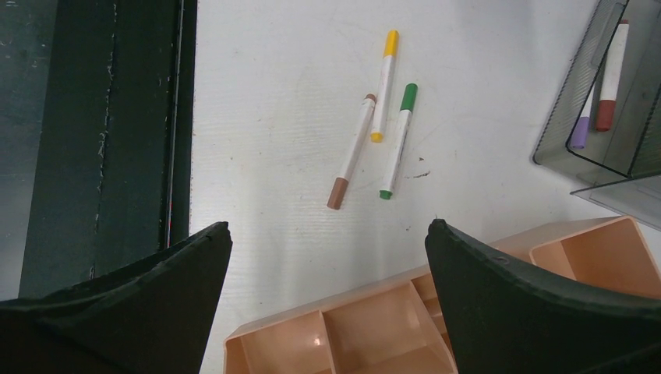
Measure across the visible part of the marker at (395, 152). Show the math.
Physical span ≈ 12.4 cm
Endpoints: (384, 199), (413, 83)
Span in the image = √((413 − 384)² + (199 − 83)²) = 120 px
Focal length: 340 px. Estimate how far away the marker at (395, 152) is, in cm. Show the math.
Depth = focal length × physical span ÷ span in the image = 340 × 12.4 ÷ 120 = 35.1 cm
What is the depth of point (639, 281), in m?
0.247
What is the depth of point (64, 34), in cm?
36.1
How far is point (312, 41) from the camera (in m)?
0.361
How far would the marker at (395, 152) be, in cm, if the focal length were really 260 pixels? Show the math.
Depth = focal length × physical span ÷ span in the image = 260 × 12.4 ÷ 120 = 26.9 cm
